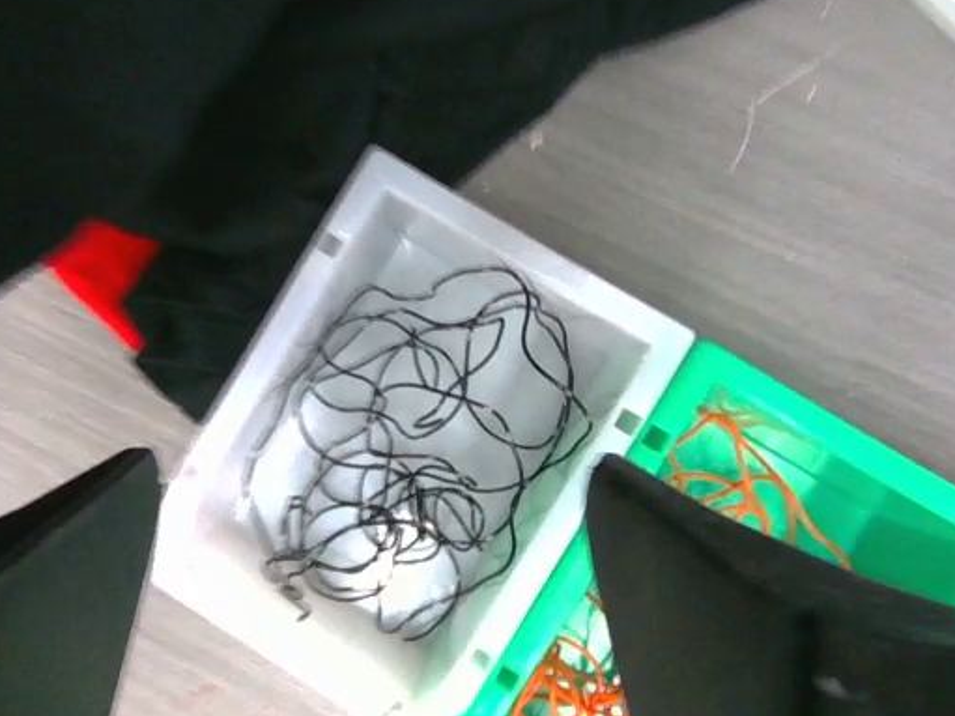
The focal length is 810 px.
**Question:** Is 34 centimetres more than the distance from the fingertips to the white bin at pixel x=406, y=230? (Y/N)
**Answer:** Y.

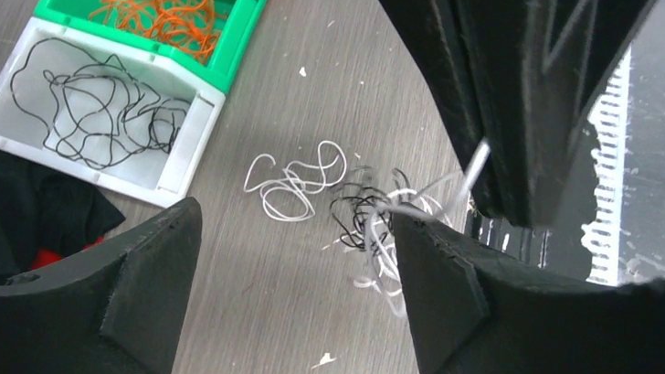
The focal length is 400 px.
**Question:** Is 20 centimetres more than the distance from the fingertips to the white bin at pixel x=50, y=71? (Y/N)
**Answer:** N.

